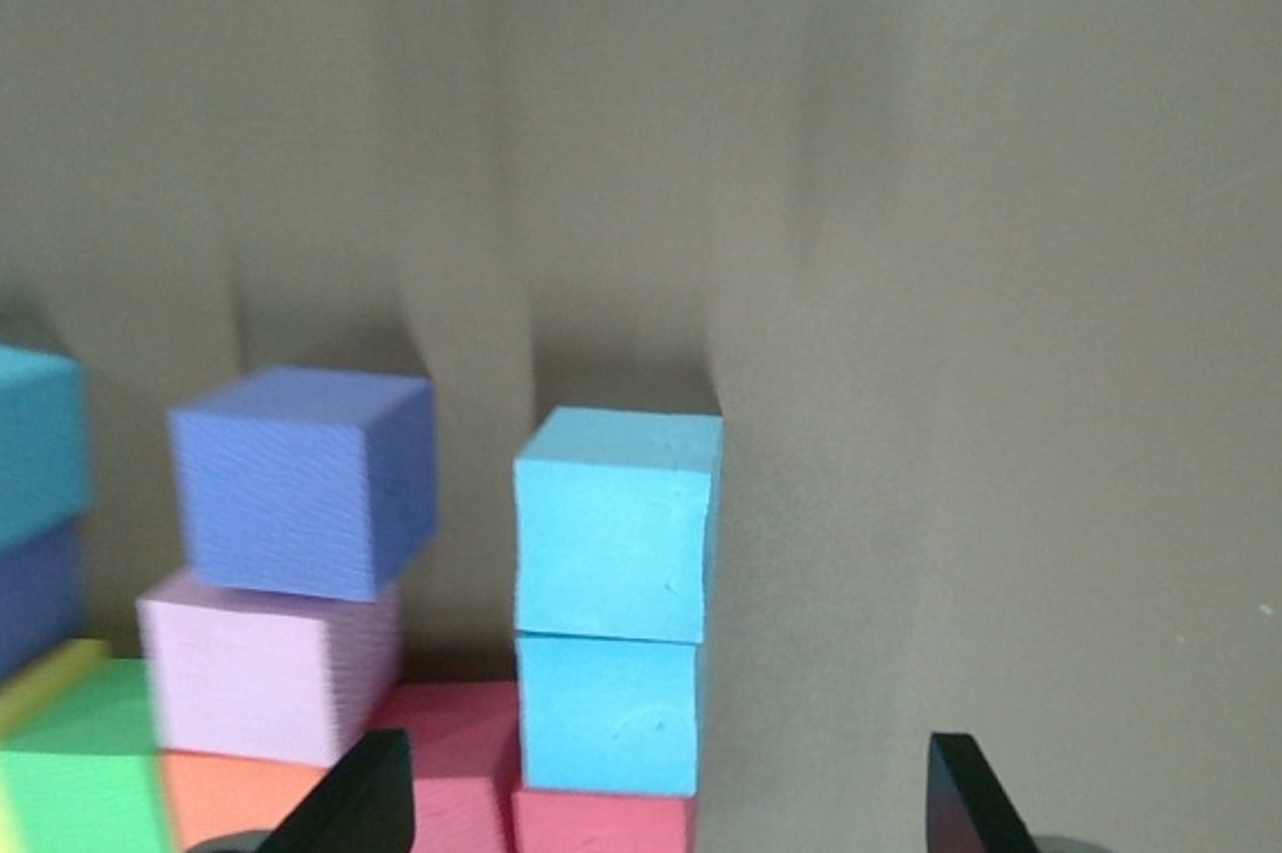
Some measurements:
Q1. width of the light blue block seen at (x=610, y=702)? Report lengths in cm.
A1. Approx. 5.9 cm.

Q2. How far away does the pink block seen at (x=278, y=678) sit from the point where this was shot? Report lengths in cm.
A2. Approx. 29.4 cm.

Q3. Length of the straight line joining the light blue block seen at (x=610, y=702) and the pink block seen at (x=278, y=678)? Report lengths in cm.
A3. Approx. 11.4 cm.

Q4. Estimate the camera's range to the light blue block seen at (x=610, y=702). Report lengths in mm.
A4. Approx. 285 mm.

